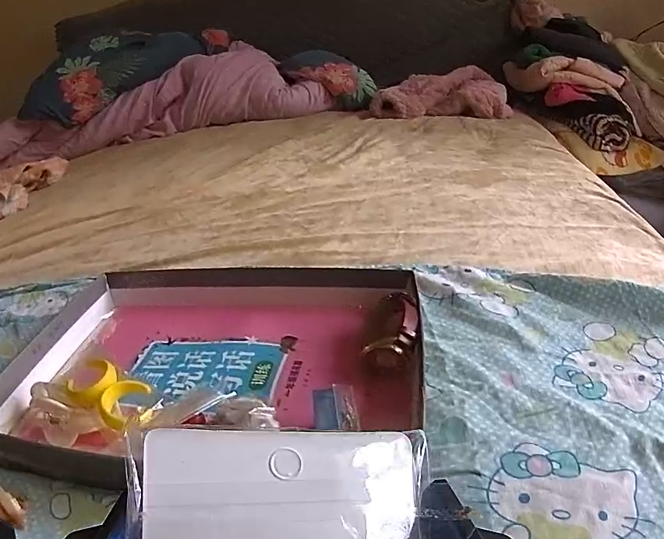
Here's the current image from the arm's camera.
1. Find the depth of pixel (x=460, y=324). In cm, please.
39.3 centimetres
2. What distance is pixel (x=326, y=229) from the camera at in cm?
60.1 centimetres
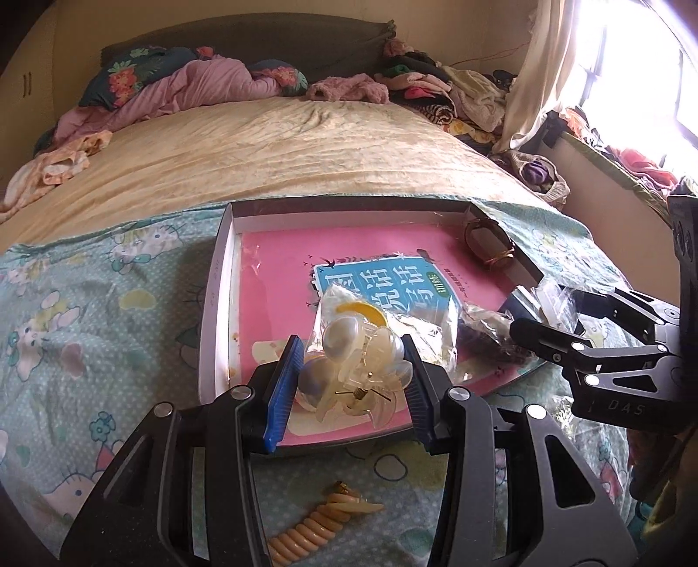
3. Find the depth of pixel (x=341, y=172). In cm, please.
41.8 centimetres
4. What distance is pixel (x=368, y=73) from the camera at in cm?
145.6 centimetres
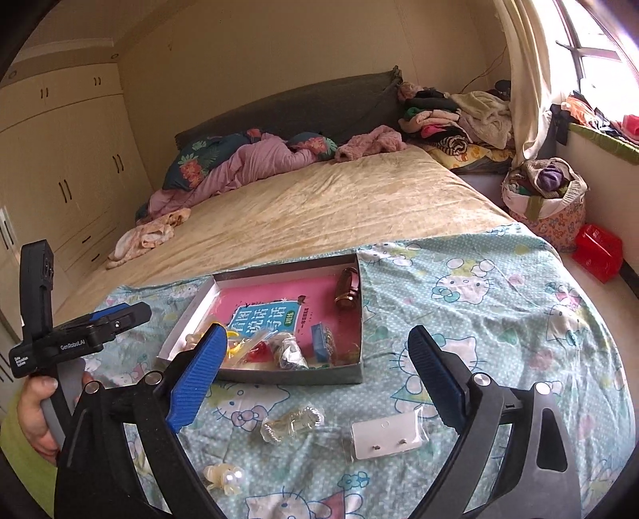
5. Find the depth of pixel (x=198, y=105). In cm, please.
190.7 centimetres
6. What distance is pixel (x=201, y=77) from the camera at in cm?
174.8 centimetres
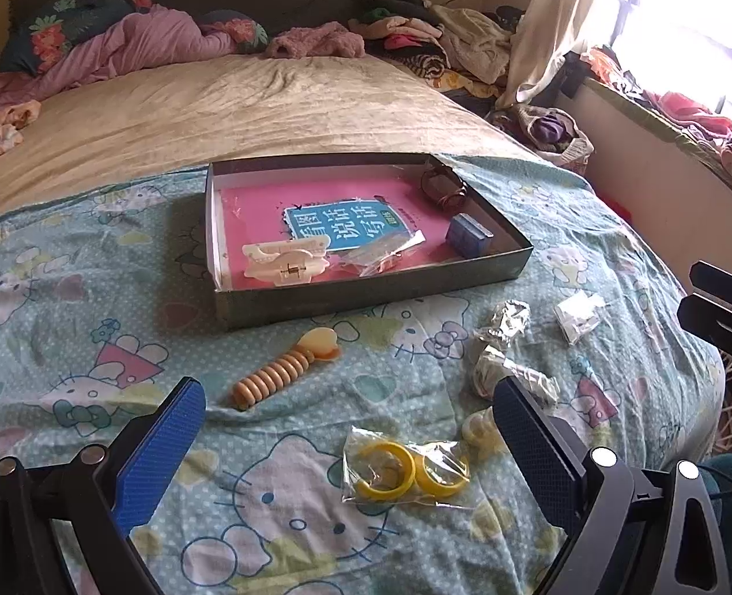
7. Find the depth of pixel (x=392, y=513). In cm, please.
18.2 centimetres
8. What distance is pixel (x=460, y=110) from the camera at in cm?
86.2 centimetres
